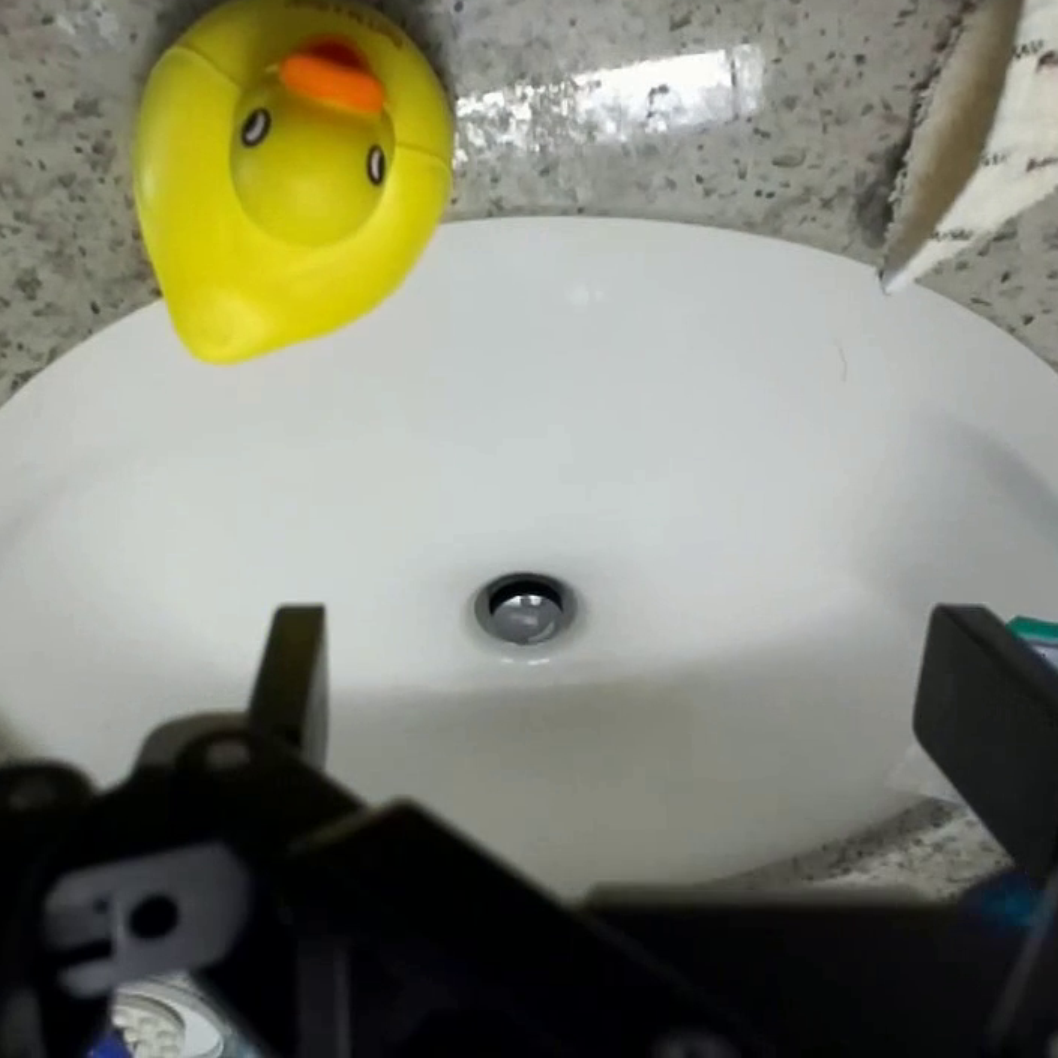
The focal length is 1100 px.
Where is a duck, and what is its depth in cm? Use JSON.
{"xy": [300, 186], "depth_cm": 22.3}
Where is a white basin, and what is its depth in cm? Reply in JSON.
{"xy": [646, 413], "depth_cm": 34.1}
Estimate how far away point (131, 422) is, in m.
0.339
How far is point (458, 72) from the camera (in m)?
0.262
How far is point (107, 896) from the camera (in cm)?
11.0
